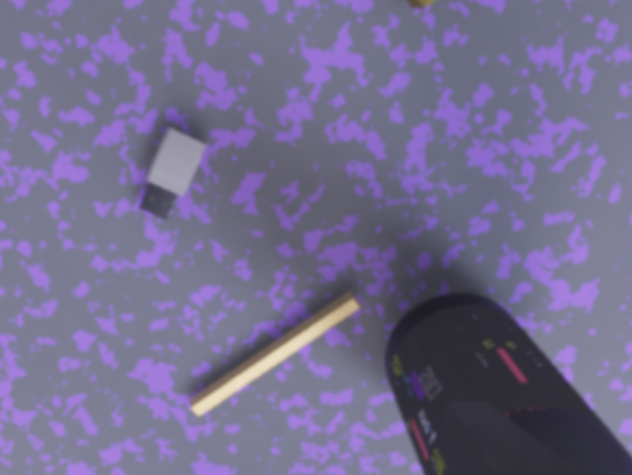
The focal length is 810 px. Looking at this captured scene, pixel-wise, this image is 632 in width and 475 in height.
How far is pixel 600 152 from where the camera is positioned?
0.33m

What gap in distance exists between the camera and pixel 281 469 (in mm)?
359

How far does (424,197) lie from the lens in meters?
0.33

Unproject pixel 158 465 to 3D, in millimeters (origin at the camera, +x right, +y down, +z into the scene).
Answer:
(-71, 102, 353)

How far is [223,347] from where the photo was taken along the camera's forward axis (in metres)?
0.34

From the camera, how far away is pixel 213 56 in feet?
1.01

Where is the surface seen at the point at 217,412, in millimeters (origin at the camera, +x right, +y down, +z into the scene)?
(-43, 77, 348)

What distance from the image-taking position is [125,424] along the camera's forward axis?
34.6 cm

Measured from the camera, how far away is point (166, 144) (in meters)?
0.31

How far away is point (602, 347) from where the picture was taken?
35.5 cm

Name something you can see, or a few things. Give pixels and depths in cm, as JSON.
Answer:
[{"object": "plug", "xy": [170, 170], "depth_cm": 31.0}]

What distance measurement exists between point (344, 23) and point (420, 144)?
55 millimetres
